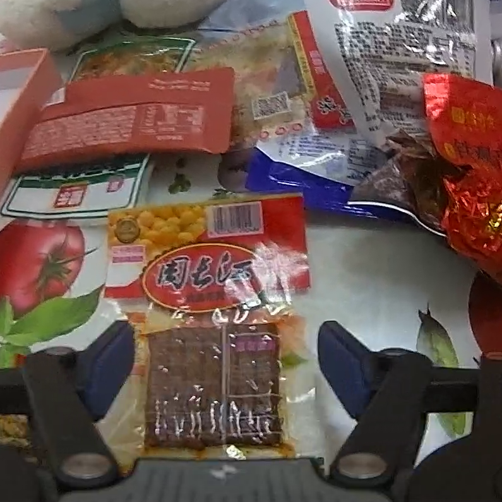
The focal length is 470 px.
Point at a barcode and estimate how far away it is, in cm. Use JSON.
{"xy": [442, 8], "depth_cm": 20.7}
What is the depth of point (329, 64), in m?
0.20
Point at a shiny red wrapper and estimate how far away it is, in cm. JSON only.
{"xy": [483, 181], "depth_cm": 17.0}
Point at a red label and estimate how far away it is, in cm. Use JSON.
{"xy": [206, 263], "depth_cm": 20.9}
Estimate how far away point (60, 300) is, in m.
0.22
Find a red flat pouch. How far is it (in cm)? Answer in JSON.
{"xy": [136, 112], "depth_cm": 24.9}
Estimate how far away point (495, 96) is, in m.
0.20
